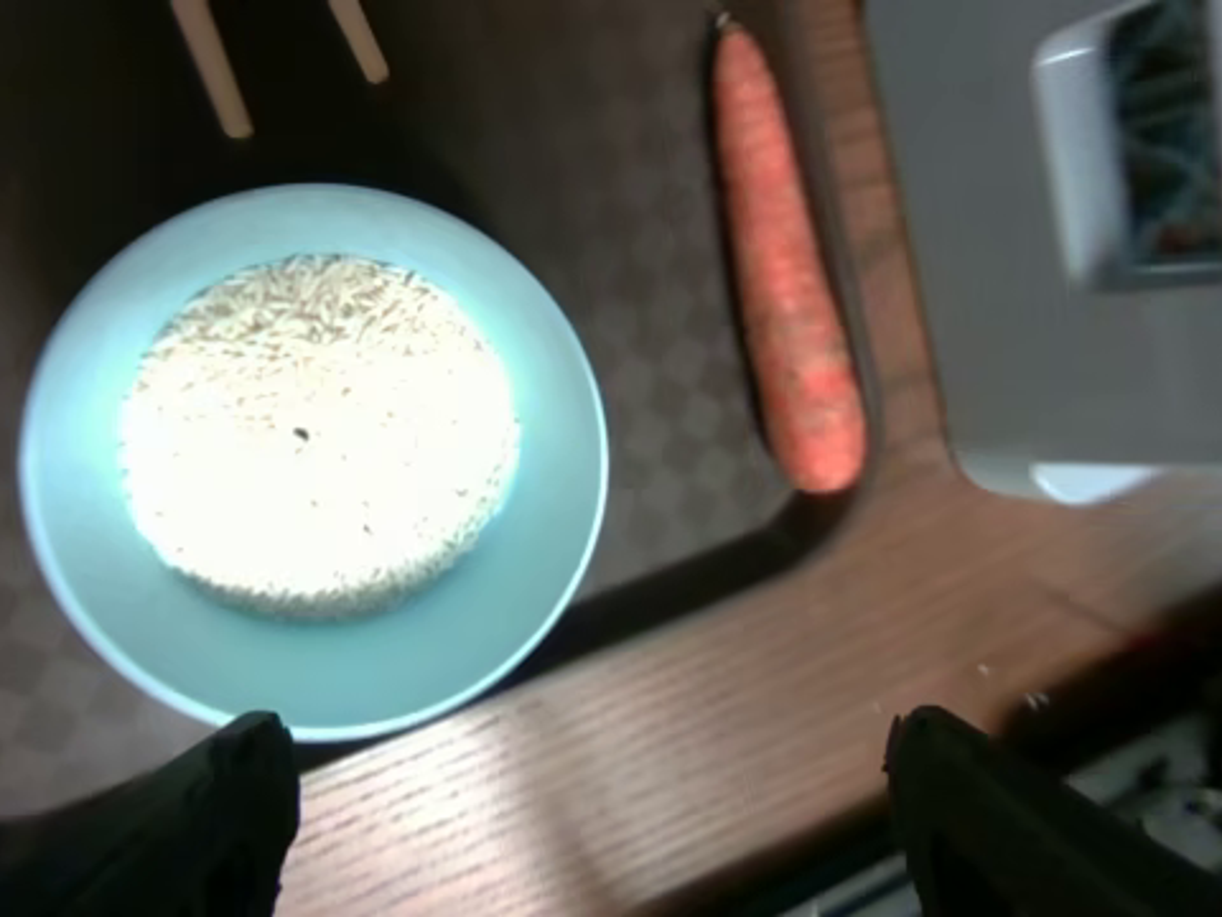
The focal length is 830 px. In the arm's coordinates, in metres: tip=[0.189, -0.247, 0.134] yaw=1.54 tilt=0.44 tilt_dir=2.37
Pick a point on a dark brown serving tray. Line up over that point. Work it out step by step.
Dark brown serving tray: pixel (533, 126)
Going straight down, the gripper lands at: (431, 521)
Error right in the image ≈ 0.030 m
Error up in the image ≈ 0.105 m
Image right, in the arm's axes = (cos(yaw), sin(yaw)) = (cos(1.54), sin(1.54)) = (0.031, 1.000)
Image up, in the arm's axes = (-sin(yaw), cos(yaw)) = (-1.000, 0.031)
Move = error right * image right + error up * image up = 0.030 * (0.031, 1.000) + 0.105 * (-1.000, 0.031) = (-0.104, 0.033) m
Target = tip + move = (0.189, -0.247) + (-0.104, 0.033) = (0.085, -0.214) m
Length of the move = sqrt((-0.104)^2 + 0.033^2) = 0.109 m
Already lined up (within 0.02 m)? 0.109 >= 0.02, so no
